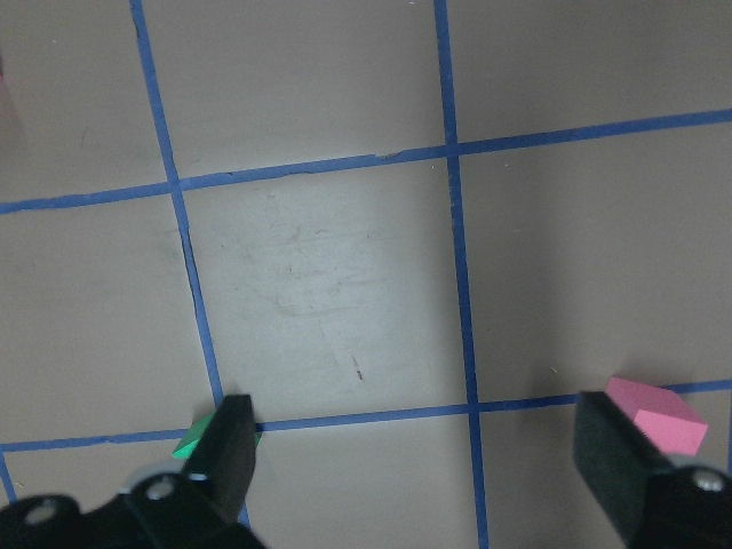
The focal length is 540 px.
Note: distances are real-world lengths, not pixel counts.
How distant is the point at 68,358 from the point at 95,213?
146 millimetres

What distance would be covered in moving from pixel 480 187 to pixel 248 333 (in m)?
0.244

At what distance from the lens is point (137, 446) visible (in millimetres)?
525

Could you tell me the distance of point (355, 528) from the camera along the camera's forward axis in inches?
21.19

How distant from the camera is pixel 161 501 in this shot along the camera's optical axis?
0.310ft

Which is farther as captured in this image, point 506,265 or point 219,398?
point 219,398

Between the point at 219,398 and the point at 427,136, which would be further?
the point at 219,398

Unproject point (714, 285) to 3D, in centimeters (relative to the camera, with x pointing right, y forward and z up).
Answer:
(29.1, 45.8, -1.1)

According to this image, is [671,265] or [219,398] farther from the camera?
[219,398]

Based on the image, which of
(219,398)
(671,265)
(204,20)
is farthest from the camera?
(219,398)

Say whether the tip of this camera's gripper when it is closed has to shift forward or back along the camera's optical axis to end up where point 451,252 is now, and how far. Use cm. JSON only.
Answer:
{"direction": "forward", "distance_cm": 30.3}

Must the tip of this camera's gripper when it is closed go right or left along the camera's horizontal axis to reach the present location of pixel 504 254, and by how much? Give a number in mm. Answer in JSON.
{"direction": "right", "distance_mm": 100}

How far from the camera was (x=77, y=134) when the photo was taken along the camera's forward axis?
0.450 m

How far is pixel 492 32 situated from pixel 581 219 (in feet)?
0.549

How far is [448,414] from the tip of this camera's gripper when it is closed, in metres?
0.360

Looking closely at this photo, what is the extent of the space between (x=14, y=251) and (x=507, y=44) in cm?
46.0

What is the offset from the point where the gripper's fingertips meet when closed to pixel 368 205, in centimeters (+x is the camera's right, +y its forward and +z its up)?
(-1.7, 29.6, 9.6)

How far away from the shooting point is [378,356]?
490 mm

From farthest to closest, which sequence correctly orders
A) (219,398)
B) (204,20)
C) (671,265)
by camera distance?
(219,398) > (671,265) > (204,20)

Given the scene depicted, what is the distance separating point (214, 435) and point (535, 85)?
1.287ft

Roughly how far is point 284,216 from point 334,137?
8.0cm

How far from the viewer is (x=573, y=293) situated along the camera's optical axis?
1.530 ft

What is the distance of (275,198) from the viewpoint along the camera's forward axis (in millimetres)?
457

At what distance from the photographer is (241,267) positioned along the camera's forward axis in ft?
1.555

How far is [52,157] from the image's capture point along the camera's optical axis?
1.496ft

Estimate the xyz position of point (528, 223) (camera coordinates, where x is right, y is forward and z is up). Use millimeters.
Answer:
(130, 453, 42)

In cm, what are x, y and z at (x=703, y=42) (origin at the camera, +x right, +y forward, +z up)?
(25.3, 41.0, 17.7)
